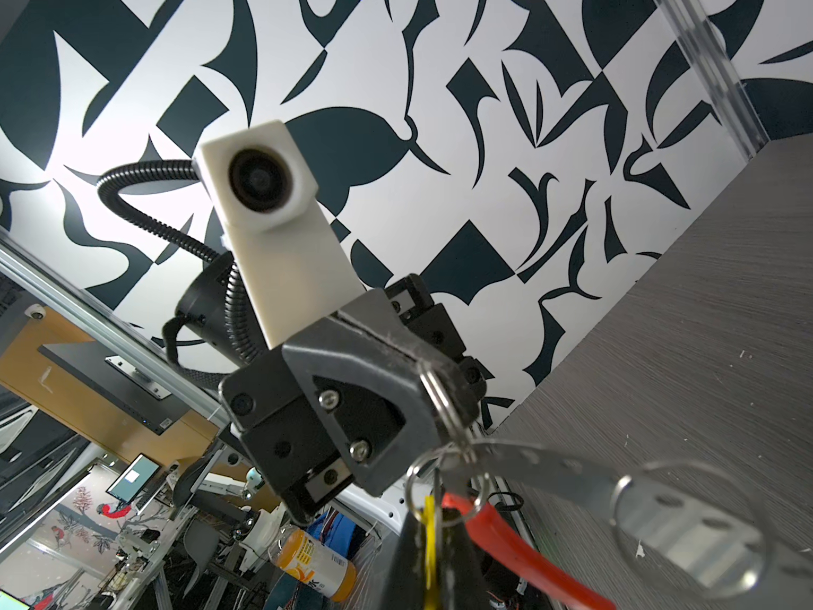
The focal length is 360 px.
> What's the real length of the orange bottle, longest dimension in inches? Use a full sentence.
At its longest, the orange bottle measures roughly 6.7 inches.
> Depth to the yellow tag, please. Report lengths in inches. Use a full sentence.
From where the picture was taken, the yellow tag is about 3.6 inches away.
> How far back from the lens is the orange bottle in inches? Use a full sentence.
From the viewpoint of this photo, the orange bottle is 25.6 inches away.
